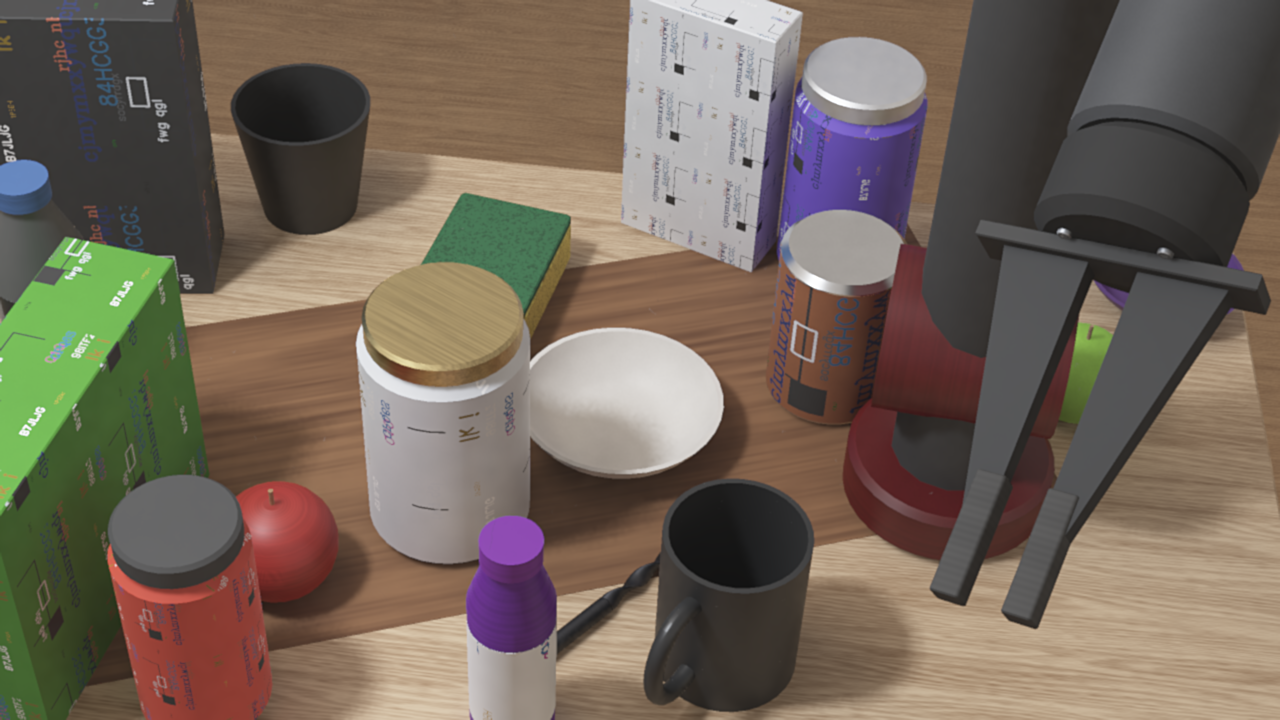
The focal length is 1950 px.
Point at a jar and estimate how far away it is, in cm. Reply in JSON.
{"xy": [190, 601], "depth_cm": 89.4}
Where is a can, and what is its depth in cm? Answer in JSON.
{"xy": [830, 314], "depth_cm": 109.1}
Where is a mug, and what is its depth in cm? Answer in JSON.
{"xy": [722, 624], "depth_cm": 95.3}
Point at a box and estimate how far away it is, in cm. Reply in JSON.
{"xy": [709, 123], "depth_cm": 119.2}
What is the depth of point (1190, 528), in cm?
110.7
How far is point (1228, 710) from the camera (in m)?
1.01
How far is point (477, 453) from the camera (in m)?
1.00
